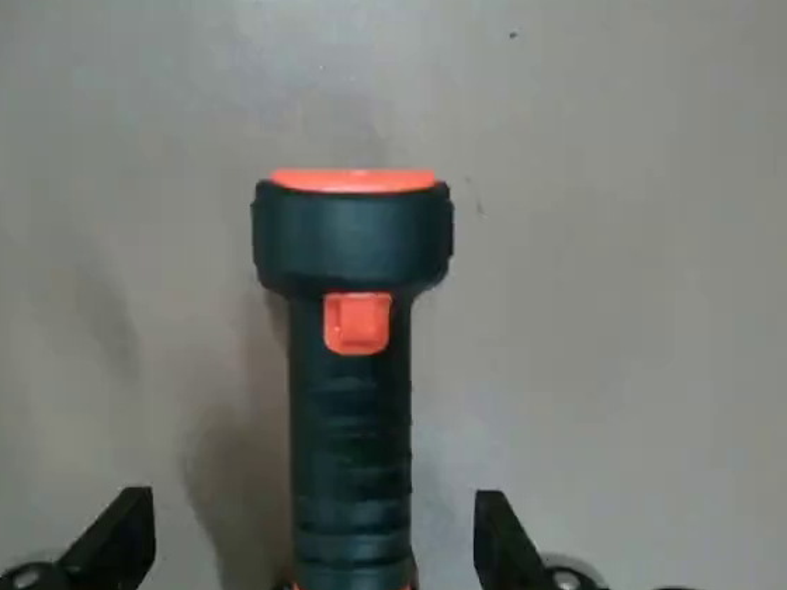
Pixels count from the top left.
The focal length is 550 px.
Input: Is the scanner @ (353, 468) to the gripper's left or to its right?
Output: right
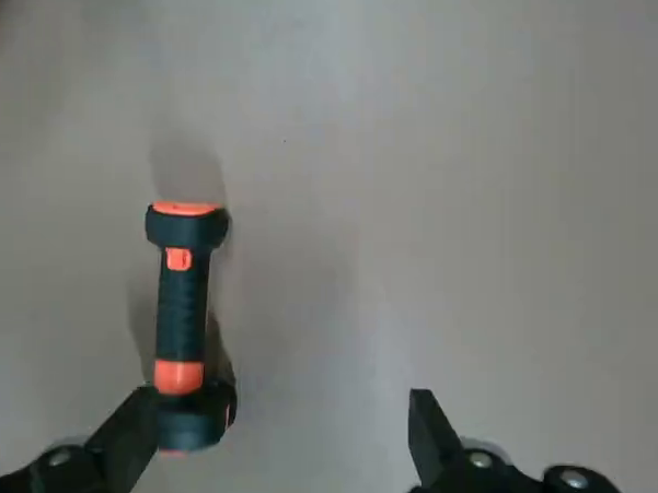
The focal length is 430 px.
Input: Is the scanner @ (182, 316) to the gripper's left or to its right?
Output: left
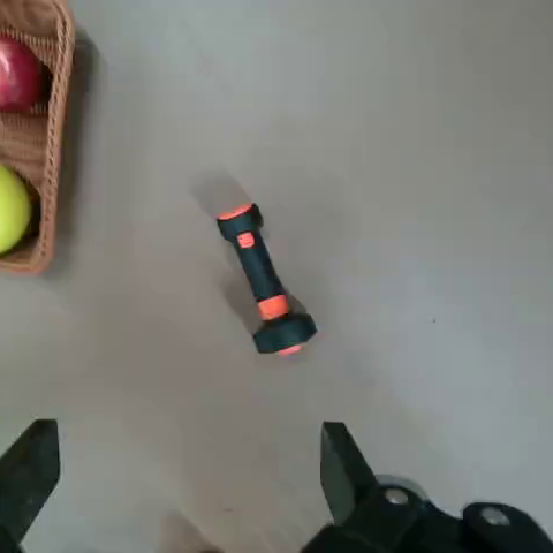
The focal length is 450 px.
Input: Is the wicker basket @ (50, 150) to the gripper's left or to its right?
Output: left
